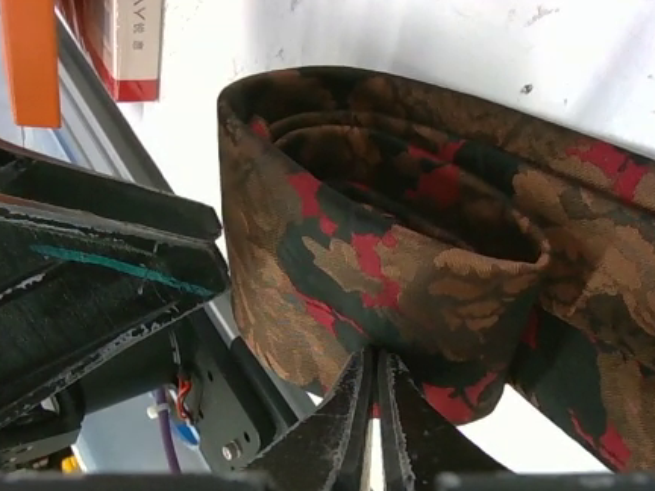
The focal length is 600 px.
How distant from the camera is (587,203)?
12.2cm

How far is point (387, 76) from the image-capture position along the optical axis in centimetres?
16.8

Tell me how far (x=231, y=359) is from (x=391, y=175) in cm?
19.4

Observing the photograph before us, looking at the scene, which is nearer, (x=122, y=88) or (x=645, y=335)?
(x=645, y=335)

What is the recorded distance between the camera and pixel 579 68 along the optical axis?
0.425 ft

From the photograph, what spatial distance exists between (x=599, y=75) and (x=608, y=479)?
0.115 meters

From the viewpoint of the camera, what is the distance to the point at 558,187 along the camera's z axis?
0.127 meters

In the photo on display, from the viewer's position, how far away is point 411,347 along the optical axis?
0.130m

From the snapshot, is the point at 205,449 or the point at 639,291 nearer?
the point at 639,291

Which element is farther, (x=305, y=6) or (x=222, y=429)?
(x=222, y=429)

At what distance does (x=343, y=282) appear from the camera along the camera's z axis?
133 mm

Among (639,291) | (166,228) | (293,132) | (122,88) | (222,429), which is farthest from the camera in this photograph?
(222,429)

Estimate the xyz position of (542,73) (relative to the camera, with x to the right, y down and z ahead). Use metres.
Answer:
(0.051, -0.040, 0.138)

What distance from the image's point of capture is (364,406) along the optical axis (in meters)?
0.109

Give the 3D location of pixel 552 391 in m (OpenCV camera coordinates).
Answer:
(0.055, 0.036, 0.139)

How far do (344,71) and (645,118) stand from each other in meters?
0.083

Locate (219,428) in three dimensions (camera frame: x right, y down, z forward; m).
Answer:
(-0.060, 0.103, 0.333)

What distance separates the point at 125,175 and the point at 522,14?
301 millimetres

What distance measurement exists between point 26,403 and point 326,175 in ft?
0.297

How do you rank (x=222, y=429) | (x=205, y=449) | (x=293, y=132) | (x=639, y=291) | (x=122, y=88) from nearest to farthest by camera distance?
(x=639, y=291) → (x=293, y=132) → (x=122, y=88) → (x=222, y=429) → (x=205, y=449)

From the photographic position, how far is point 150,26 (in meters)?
0.291

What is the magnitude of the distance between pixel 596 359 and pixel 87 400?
0.869ft

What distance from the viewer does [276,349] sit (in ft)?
0.535
